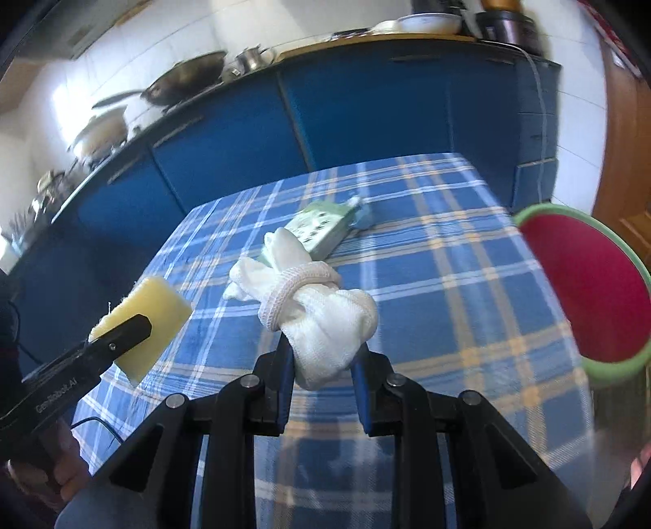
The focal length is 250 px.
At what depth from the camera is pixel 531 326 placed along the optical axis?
0.128 meters

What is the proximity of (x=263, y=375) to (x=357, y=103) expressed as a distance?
2.177 feet

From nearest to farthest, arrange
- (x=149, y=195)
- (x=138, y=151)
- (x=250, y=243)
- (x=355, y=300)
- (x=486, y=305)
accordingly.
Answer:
1. (x=355, y=300)
2. (x=486, y=305)
3. (x=250, y=243)
4. (x=138, y=151)
5. (x=149, y=195)

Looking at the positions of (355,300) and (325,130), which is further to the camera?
(325,130)

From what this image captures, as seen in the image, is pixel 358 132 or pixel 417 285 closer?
pixel 417 285

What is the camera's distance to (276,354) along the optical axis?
93 mm

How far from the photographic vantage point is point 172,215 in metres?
0.619

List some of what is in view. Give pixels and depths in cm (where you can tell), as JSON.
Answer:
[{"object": "green packet", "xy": [322, 226], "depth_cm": 24.3}, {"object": "red green-rimmed tub", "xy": [586, 285]}, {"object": "bundled white glove", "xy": [326, 318], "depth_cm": 9.3}]

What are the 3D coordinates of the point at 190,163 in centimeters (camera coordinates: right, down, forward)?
(-34.8, -27.8, 54.6)

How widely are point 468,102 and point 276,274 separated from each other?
848mm

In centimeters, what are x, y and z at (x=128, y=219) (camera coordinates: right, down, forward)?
(-59.3, -15.1, 58.0)

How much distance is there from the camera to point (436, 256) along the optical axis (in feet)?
0.671

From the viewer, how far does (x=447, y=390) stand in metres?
0.125

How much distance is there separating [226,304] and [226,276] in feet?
0.159

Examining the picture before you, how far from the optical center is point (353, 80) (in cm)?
49.4

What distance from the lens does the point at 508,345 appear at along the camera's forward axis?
127 mm

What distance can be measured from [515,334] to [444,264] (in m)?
0.087

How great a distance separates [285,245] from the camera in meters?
0.126
